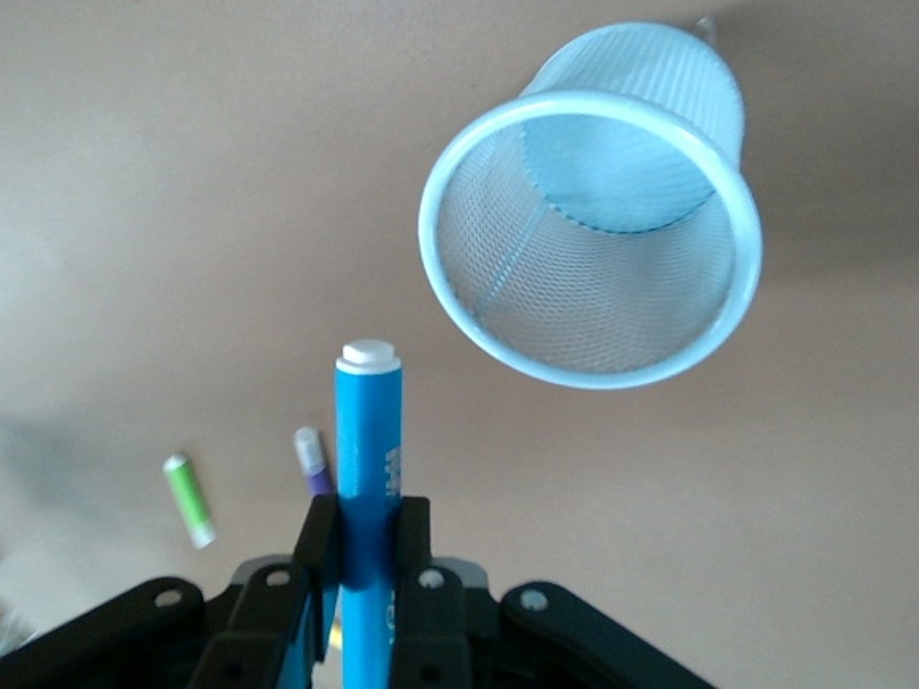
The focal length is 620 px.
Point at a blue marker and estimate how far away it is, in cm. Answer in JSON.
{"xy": [370, 372], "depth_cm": 13.4}
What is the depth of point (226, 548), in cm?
65.6
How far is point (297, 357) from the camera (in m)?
0.403
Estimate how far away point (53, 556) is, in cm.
100.4
